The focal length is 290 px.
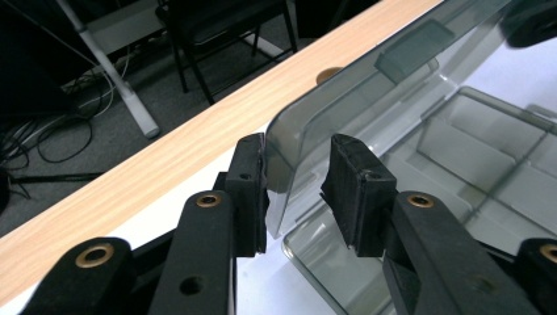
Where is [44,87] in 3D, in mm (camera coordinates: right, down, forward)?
(-968, -291, 1166)

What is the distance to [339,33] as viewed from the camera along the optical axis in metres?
0.427

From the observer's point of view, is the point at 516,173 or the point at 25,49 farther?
the point at 25,49

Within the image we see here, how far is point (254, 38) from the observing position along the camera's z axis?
1.606 metres

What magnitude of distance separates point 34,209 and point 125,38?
0.831m

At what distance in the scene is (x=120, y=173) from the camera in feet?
1.046

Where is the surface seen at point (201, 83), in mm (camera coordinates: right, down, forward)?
(-285, -276, 1055)

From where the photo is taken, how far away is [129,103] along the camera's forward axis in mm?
1430

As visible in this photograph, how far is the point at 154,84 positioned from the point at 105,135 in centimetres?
38.6

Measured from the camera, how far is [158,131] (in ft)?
4.279

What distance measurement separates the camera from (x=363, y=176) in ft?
0.259

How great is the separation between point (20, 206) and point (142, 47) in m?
1.128

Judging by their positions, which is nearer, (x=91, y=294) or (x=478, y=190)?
(x=91, y=294)

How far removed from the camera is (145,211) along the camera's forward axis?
0.844ft

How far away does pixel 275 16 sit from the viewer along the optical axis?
1055mm

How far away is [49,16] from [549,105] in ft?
5.635

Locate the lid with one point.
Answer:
(368, 99)
